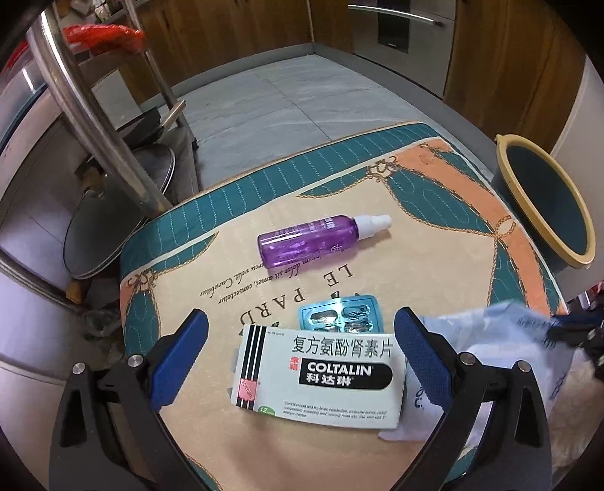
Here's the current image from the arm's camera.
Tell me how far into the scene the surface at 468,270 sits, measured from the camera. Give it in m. 0.191 meters
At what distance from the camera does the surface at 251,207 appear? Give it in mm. 257 millimeters
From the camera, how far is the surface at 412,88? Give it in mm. 682 millimeters
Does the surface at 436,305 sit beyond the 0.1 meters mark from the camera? Yes
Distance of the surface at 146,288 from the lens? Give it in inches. 8.8 inches
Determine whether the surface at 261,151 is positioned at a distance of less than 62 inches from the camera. Yes
